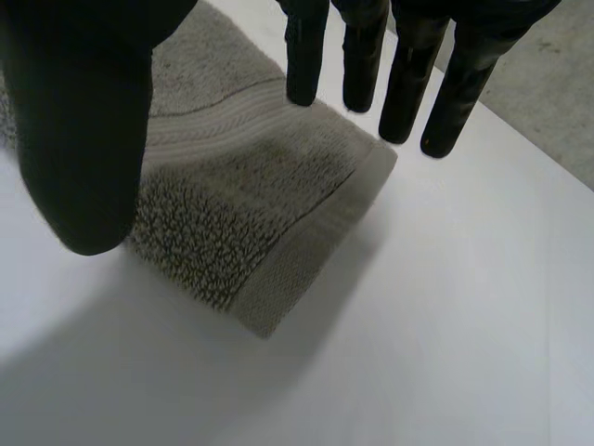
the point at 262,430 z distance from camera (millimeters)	130
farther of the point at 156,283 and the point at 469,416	point at 469,416
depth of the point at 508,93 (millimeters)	560
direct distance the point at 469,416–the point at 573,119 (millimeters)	541
